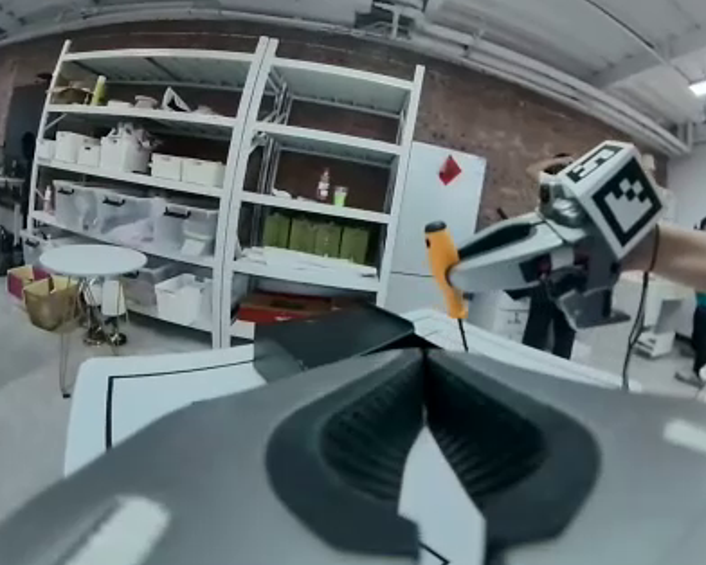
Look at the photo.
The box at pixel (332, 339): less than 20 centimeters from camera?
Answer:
no
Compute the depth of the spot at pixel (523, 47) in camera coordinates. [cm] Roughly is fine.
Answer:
Its depth is about 163 centimeters.
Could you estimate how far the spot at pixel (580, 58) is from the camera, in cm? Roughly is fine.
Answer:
Roughly 143 centimeters.
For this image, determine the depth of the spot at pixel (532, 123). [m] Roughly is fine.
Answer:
It's about 1.94 meters away.
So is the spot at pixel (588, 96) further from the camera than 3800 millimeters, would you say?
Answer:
no
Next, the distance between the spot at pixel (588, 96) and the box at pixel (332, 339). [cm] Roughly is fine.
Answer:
Estimated: 309 centimeters.
